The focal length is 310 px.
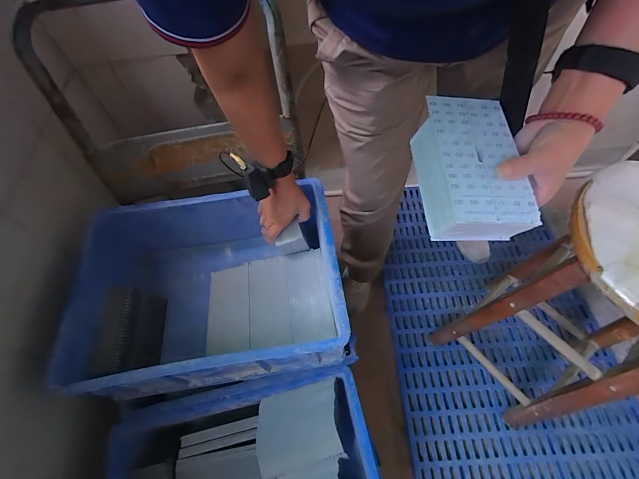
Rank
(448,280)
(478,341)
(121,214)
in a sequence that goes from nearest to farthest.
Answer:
(121,214)
(478,341)
(448,280)

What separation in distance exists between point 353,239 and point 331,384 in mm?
397

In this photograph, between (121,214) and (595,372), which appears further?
(121,214)

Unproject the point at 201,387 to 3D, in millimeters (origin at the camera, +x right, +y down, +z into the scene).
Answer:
(-231, 290, 605)

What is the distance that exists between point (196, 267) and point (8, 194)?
34.4cm

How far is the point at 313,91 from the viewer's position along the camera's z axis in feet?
2.185

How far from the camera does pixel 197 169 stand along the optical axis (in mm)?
677

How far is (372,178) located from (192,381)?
0.525 m

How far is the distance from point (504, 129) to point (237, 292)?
518mm

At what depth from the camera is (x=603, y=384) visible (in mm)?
502

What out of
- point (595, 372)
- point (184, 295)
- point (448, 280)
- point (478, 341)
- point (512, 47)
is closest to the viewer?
point (512, 47)

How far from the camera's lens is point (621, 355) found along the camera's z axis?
0.837 m

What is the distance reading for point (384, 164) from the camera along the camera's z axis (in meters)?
0.590

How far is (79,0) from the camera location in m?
0.456

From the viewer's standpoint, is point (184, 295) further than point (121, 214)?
Yes

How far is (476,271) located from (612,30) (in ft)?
2.687

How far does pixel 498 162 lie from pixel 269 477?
0.651 m

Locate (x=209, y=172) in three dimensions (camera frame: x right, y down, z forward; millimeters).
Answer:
(-243, -148, 684)

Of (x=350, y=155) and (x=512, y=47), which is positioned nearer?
(x=512, y=47)

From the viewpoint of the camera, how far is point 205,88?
814mm

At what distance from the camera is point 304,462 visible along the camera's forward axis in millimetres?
591

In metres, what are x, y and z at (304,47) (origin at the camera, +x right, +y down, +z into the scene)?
(-0.031, -0.383, 0.617)

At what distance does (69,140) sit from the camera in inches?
25.69
